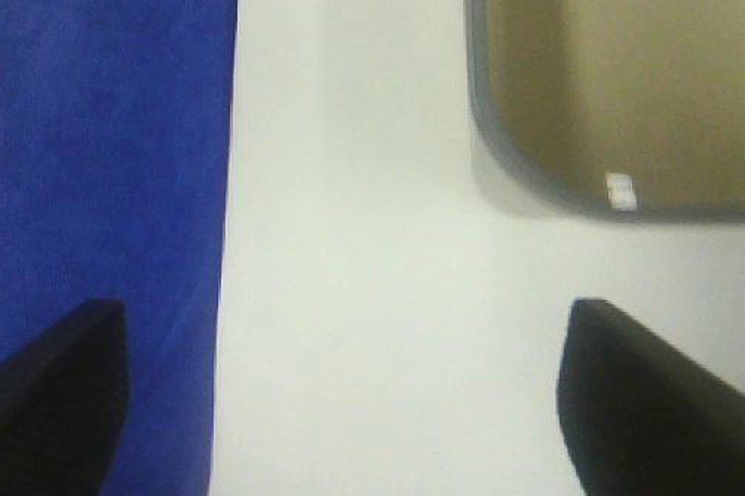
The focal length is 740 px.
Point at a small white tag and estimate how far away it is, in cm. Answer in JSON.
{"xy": [621, 192], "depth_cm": 43.4}
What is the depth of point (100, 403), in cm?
10.7
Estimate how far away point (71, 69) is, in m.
0.469
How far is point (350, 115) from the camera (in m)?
0.454
